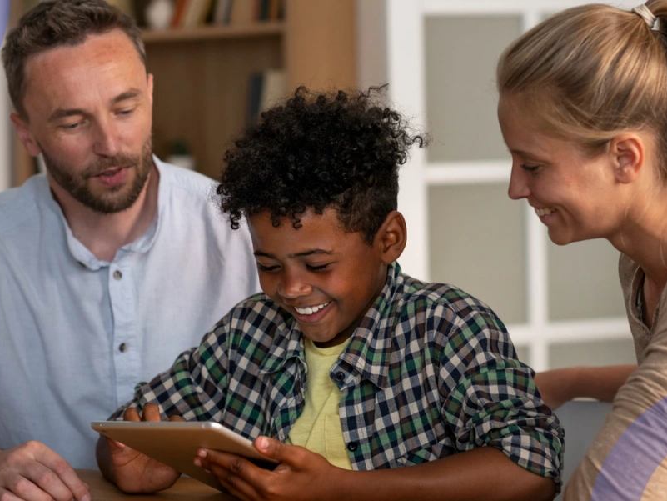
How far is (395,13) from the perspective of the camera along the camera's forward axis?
8.02 ft

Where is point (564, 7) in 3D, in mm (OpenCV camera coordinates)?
(619, -652, 2484)

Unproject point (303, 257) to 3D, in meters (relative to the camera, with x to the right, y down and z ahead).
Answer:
(-0.04, 0.01, 1.22)

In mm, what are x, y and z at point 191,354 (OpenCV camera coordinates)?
(-215, 157, 1375)

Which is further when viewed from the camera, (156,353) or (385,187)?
(156,353)

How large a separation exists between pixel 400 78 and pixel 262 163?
128cm

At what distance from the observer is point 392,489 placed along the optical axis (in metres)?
1.08

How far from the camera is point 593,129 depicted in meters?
1.11

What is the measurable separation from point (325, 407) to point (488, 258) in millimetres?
1397

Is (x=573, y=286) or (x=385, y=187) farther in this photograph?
(x=573, y=286)

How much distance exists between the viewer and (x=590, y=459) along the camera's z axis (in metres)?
0.95

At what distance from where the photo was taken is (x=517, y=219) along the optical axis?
8.36 feet

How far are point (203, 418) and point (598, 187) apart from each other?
0.64 metres

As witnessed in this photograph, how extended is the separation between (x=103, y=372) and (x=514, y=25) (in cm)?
151

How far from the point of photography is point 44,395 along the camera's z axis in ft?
5.41

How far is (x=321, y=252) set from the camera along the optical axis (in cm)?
121

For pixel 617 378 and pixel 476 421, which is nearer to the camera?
pixel 476 421

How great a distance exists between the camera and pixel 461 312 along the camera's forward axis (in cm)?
119

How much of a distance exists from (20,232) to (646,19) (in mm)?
1135

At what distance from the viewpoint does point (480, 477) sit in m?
1.06

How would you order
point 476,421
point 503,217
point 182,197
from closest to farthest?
point 476,421 < point 182,197 < point 503,217

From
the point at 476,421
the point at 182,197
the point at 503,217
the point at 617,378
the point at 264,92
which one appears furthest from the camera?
the point at 264,92

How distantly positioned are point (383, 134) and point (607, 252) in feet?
4.88
